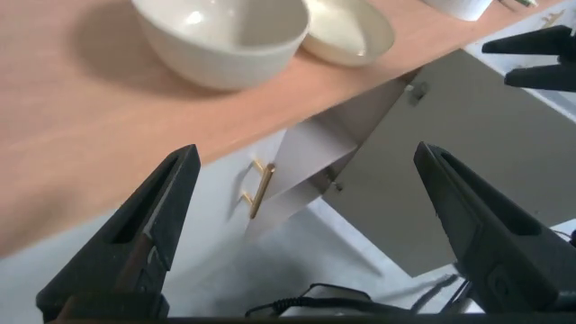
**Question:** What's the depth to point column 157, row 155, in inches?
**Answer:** 8.0

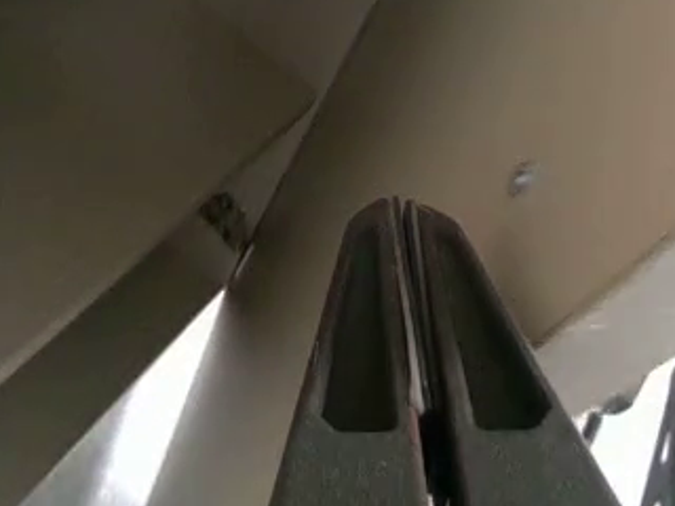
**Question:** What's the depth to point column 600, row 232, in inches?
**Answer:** 4.4

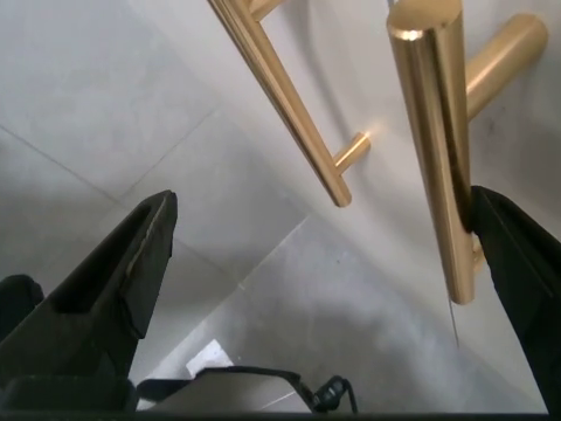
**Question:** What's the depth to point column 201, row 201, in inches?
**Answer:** 35.1

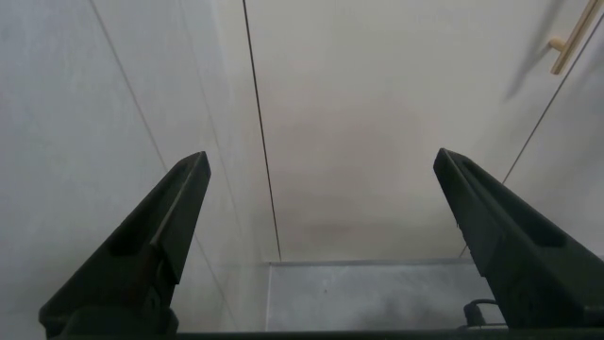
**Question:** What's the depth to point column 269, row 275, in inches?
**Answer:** 28.4

